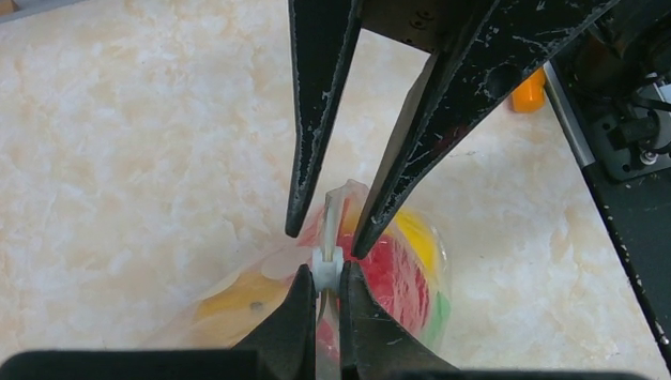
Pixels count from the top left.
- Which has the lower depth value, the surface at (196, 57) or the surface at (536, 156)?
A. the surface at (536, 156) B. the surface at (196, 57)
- A. the surface at (536, 156)
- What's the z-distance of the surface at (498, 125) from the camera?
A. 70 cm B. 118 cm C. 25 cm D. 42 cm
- D. 42 cm
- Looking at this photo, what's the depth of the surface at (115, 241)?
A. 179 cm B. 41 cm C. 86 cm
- B. 41 cm
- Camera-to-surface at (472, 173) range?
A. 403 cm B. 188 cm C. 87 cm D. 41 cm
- D. 41 cm
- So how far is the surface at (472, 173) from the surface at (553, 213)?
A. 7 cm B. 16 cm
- A. 7 cm
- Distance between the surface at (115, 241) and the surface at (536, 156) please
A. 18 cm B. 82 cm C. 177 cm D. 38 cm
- D. 38 cm
